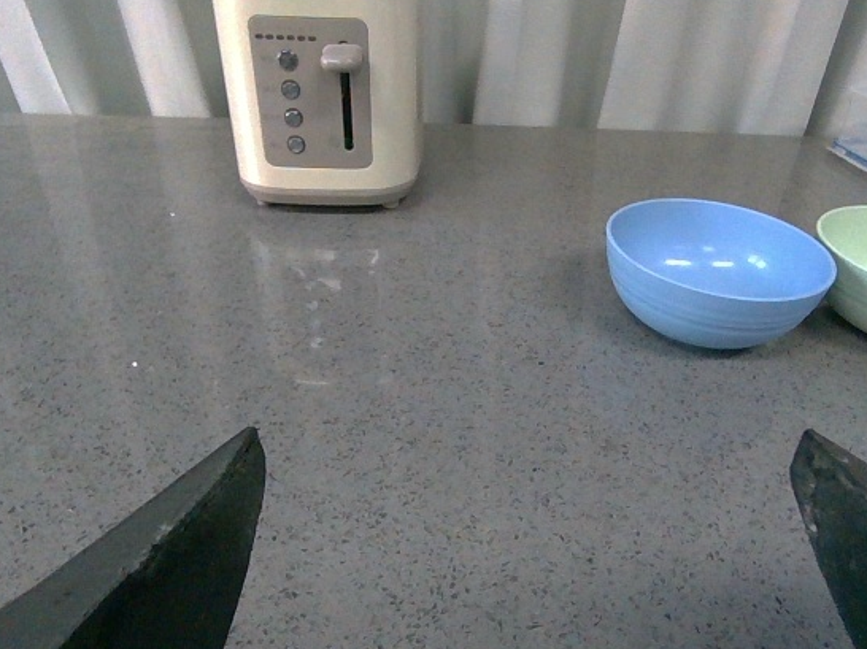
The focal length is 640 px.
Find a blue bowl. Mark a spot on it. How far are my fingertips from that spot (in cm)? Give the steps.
Where the fingertips would meet: pixel (518, 452), depth ≈ 10.2 cm
Blue bowl: pixel (718, 268), depth ≈ 44.2 cm
Forward = object depth - fingertip depth = 44.2 - 10.2 = 34.0 cm
Right of the fingertips ≈ 17.0 cm
Down from the fingertips ≈ -5.6 cm
Straight-line distance = √(forward² + right² + down²) = √(34.0² + 17.0² + (-5.6)²) = 38.4 cm
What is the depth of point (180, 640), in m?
0.077
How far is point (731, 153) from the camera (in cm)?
73.3
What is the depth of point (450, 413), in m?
0.331
